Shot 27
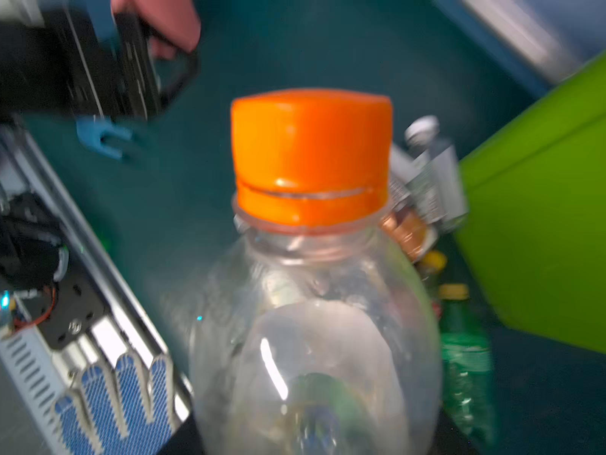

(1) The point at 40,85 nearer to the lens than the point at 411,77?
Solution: yes
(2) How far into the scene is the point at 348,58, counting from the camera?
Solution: Its depth is about 44.6 centimetres.
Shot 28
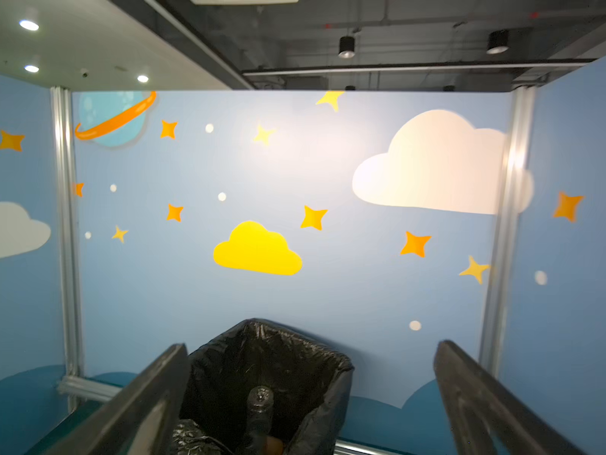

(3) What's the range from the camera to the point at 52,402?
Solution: 80.3 centimetres.
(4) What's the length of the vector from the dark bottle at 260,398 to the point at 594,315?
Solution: It's about 64.1 centimetres.
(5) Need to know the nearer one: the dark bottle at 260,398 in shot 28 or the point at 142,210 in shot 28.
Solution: The nearer one is the dark bottle at 260,398 in shot 28.
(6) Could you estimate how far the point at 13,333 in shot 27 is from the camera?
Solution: Somewhere near 32.6 centimetres.
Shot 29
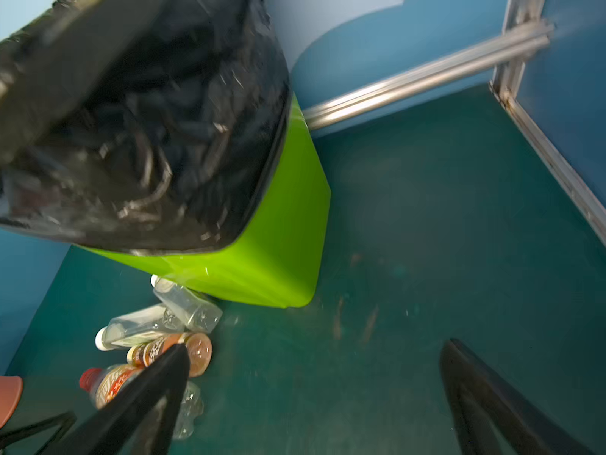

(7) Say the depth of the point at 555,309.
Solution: I'd say 29.9 centimetres.
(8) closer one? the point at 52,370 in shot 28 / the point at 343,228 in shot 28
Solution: Closer: the point at 343,228 in shot 28
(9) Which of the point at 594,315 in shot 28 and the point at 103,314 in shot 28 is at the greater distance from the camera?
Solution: The point at 103,314 in shot 28 lies farther out.
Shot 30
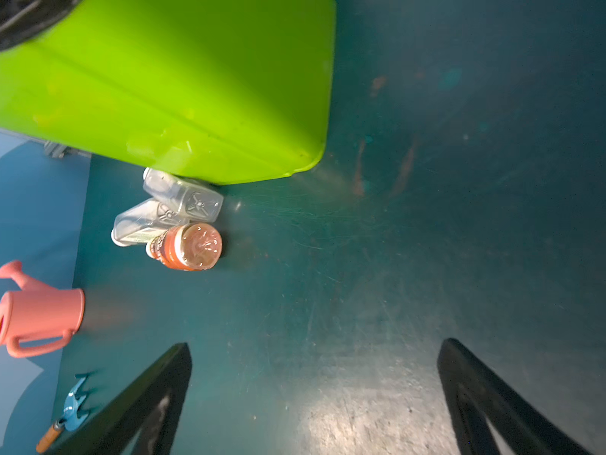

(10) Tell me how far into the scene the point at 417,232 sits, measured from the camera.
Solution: It's roughly 22.3 centimetres from the lens.
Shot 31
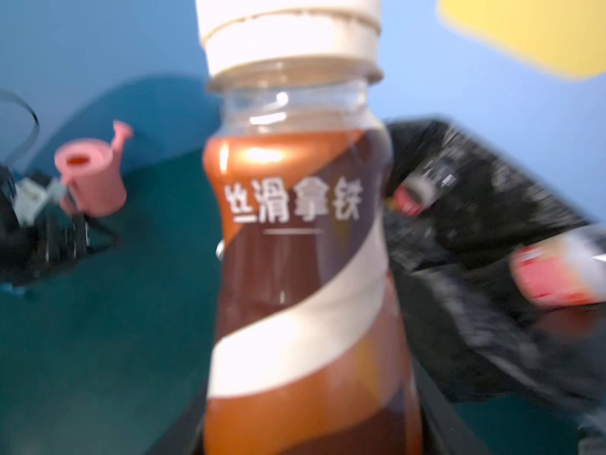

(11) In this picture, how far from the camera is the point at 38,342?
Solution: Roughly 42.4 centimetres.
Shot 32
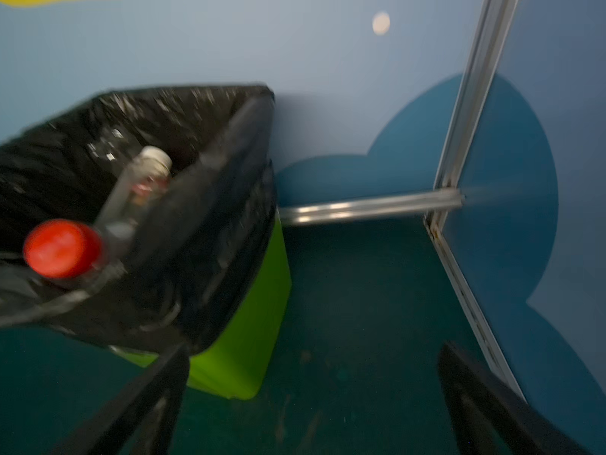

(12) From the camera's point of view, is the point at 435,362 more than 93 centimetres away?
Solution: no
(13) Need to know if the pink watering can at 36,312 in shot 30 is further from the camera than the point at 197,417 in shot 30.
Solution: yes
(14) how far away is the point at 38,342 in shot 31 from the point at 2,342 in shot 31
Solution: Roughly 4.7 centimetres in a straight line.
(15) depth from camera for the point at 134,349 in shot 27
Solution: Roughly 33.6 centimetres from the viewpoint.
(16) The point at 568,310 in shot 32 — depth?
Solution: Estimated at 33.3 centimetres.
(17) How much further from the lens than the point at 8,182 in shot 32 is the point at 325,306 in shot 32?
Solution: About 24.6 centimetres.
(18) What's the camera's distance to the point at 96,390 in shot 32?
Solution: 49.3 centimetres, roughly.
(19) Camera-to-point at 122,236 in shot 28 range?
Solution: I'd say 78.4 centimetres.
